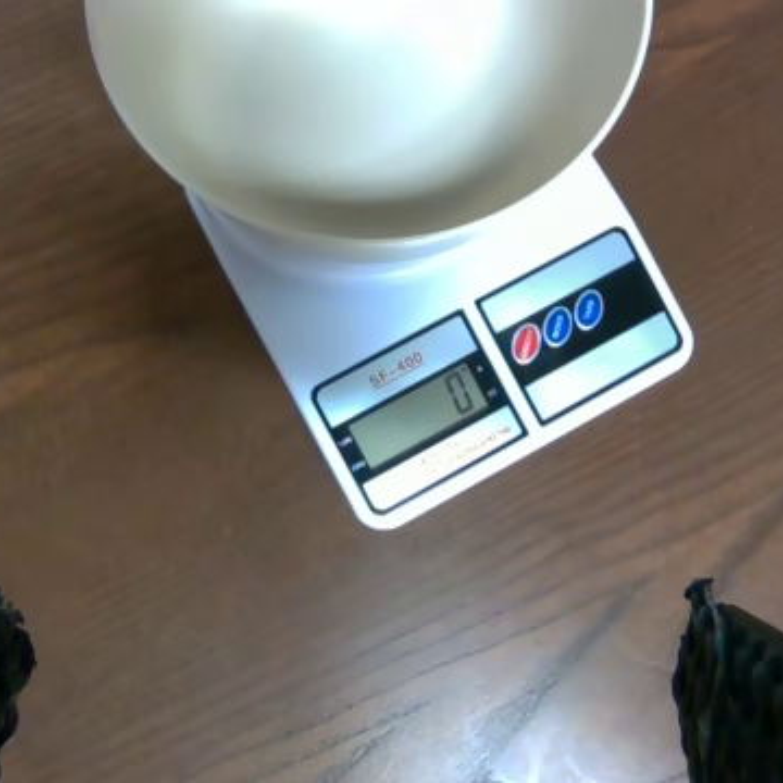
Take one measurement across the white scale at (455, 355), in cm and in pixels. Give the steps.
Real size ≈ 15.1 cm
Opposite edges: (278, 370), (614, 192)
Apparent size = √((614 - 278)² + (370 - 192)²) = 380 px
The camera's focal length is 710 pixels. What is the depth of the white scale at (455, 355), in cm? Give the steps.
Depth = focal length · real size / apparent size = 710 · 15.1 / 380 = 28.2 cm
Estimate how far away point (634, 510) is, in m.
0.284
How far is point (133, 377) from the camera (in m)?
0.291
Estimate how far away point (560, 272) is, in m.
0.277
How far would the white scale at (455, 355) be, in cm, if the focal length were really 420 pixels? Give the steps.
Depth = focal length · real size / apparent size = 420 · 15.1 / 380 = 16.7 cm
